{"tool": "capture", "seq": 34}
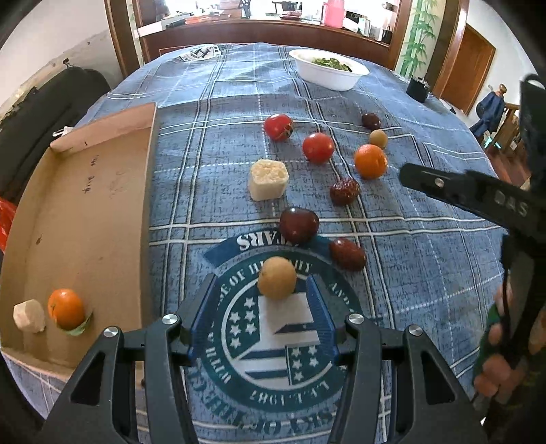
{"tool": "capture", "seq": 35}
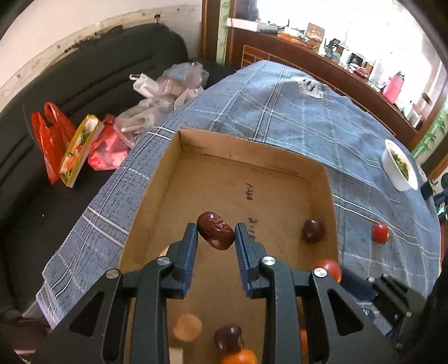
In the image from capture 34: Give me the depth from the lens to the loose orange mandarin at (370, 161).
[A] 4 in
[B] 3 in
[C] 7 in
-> C
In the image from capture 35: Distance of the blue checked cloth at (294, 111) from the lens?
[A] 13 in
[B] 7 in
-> A
